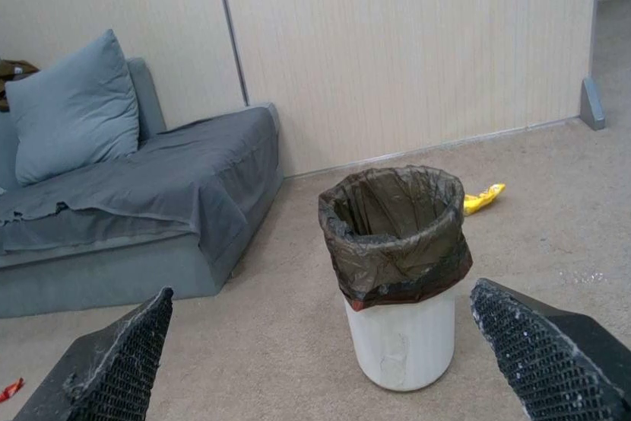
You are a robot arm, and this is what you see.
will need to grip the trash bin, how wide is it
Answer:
Roughly 212 mm
